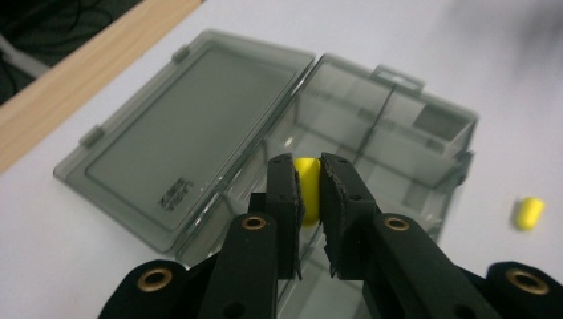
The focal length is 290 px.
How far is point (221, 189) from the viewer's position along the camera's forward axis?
193mm

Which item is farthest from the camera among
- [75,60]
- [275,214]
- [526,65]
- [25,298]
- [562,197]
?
[75,60]

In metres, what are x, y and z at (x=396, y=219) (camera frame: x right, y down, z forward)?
(0.030, 0.015, 0.073)

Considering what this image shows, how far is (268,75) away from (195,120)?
0.08m

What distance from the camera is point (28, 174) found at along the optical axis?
23.9cm

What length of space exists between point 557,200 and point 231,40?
316mm

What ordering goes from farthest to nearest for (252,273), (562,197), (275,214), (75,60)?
1. (75,60)
2. (562,197)
3. (275,214)
4. (252,273)

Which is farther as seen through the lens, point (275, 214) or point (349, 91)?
point (349, 91)

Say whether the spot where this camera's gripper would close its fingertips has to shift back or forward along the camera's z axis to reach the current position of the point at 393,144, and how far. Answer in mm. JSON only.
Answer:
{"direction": "forward", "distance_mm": 96}

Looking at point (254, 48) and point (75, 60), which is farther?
point (75, 60)

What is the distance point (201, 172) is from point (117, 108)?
0.386 ft

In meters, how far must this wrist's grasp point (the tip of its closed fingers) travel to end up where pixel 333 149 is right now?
0.14

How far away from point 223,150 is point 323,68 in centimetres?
11.1

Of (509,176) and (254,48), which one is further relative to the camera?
(254,48)

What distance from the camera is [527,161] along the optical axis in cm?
23.8

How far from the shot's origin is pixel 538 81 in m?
0.28

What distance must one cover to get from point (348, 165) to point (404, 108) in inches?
6.51

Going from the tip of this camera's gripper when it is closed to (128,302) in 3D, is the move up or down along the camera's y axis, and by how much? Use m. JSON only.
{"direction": "down", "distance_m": 0.019}

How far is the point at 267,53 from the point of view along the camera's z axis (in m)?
0.28

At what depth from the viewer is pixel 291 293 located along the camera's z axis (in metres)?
0.19

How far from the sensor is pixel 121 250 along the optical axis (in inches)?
8.13

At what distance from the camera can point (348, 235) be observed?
77 millimetres

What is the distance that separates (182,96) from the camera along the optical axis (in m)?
0.27

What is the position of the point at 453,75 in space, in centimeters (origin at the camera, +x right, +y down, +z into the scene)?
(17.3, -8.4, 28.5)

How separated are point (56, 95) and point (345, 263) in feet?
1.17

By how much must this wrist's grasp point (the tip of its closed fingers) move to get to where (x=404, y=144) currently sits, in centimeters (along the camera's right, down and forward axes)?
(7.7, -1.7, 9.0)

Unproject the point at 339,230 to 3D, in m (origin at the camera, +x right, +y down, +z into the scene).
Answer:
(0.016, 0.020, 0.078)
